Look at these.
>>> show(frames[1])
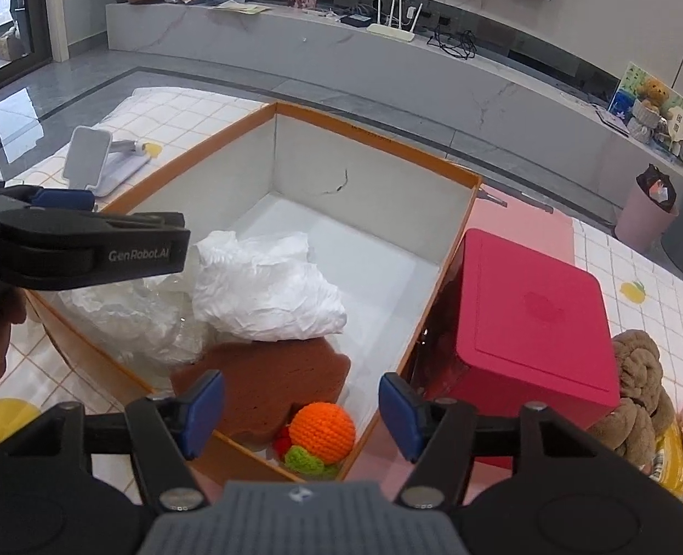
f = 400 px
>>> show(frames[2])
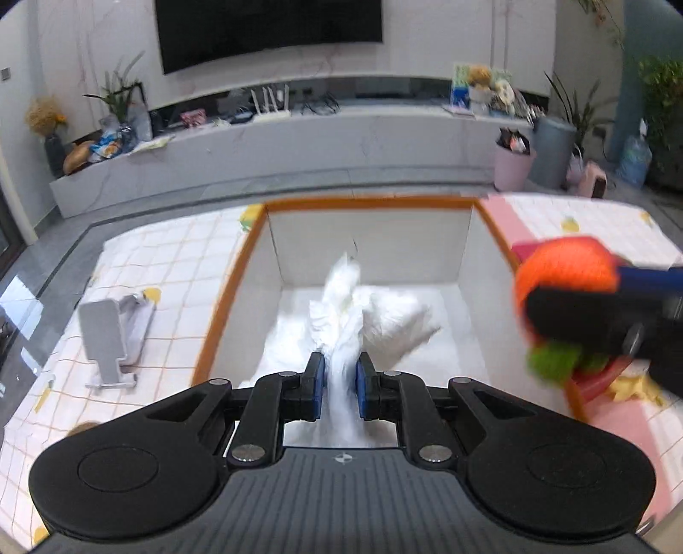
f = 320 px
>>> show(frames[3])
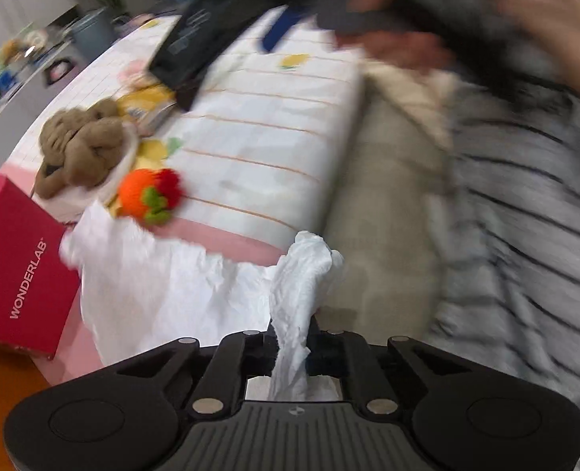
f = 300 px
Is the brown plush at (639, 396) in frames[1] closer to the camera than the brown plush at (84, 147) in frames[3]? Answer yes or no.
No

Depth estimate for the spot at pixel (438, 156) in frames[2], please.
158.6 centimetres

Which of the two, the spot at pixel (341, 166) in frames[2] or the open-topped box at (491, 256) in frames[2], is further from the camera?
The spot at pixel (341, 166) in frames[2]

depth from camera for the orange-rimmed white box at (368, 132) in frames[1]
36.0 centimetres

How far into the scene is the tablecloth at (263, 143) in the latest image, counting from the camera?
25.1 centimetres

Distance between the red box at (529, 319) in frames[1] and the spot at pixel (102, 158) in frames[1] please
44.1 centimetres

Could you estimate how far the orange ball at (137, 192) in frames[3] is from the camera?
21.0 centimetres

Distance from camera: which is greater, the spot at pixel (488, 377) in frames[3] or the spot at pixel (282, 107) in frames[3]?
The spot at pixel (282, 107) in frames[3]

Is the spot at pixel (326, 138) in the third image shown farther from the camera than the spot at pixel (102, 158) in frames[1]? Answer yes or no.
No

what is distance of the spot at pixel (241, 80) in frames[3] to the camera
30.1 centimetres

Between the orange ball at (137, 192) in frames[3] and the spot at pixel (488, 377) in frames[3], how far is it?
24.0 centimetres

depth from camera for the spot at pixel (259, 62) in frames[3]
31.8 centimetres

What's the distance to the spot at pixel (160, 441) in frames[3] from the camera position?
4.4 centimetres

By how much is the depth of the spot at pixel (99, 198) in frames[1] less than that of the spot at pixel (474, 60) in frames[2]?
99.8 centimetres

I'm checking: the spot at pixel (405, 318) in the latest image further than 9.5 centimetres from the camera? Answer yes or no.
Yes

